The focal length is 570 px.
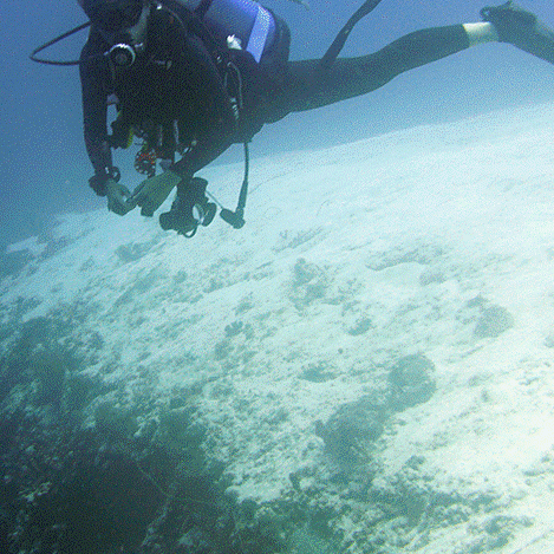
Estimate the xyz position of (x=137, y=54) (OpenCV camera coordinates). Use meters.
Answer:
(-0.91, -1.45, 3.49)

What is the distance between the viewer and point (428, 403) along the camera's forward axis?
5.60 m

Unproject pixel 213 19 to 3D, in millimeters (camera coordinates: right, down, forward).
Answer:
(-509, -2004, 4268)

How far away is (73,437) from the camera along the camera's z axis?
22.6 ft

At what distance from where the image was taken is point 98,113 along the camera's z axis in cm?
401

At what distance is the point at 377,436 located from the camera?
538 centimetres

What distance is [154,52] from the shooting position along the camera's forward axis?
11.8 feet

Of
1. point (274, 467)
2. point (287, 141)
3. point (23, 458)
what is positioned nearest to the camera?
point (274, 467)

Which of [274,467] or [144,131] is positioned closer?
[144,131]

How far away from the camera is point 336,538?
4558 millimetres

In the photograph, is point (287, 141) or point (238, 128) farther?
point (287, 141)

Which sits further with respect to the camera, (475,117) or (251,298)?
(475,117)

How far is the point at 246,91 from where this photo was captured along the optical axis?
4363mm

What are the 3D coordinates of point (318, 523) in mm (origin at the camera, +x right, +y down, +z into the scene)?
(251, 1874, 4710)

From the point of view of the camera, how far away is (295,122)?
42.5 m

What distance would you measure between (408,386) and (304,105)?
2.79 meters

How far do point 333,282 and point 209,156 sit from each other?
4.48 meters

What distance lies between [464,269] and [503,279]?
0.55m

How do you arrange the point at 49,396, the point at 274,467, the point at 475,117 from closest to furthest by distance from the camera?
the point at 274,467 < the point at 49,396 < the point at 475,117

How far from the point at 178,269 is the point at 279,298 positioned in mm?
3329

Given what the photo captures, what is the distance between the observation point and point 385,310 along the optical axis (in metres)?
7.30

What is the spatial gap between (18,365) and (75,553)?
5112 millimetres

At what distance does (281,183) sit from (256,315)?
857 centimetres
